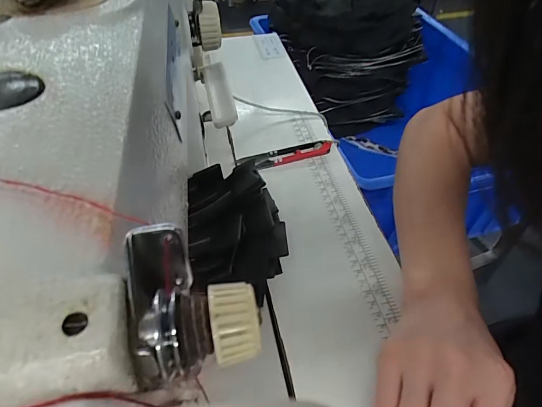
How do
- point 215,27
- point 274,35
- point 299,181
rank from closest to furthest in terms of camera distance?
point 215,27
point 299,181
point 274,35

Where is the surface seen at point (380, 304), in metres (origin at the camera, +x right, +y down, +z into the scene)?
(0.085, 0.078, 0.303)

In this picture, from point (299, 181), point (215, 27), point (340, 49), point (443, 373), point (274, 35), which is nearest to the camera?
point (443, 373)

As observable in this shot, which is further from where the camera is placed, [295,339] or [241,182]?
[241,182]

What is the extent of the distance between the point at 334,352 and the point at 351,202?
0.489ft

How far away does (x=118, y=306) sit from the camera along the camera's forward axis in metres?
0.07

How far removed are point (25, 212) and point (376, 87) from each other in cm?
79.7

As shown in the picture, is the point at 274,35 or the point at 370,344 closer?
the point at 370,344

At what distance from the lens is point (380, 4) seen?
725mm

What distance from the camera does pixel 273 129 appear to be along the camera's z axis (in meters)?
0.46

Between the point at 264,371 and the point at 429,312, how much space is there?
11.8cm

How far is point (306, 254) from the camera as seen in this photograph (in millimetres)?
341

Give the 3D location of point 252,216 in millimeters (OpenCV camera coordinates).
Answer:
(-16, 10, 324)

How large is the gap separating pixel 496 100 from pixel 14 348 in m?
0.39

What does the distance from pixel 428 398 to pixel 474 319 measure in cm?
6.3

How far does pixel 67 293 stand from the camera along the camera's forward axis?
2.54 inches

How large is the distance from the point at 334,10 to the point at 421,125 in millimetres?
420

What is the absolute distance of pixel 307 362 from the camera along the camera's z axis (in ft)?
0.91

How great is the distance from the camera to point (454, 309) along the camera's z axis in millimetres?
255

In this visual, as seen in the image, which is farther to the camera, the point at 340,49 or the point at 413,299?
the point at 340,49

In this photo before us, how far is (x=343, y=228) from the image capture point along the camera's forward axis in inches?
14.01

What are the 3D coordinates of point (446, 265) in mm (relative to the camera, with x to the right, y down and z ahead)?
(128, 45, 285)

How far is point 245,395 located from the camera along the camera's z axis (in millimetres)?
254
